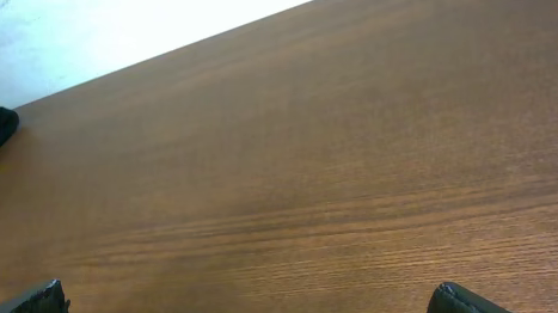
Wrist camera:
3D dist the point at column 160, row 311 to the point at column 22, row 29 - 58.8 cm
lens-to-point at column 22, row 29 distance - 62.0 cm
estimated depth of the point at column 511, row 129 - 29.2 cm
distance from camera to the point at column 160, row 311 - 28.2 cm
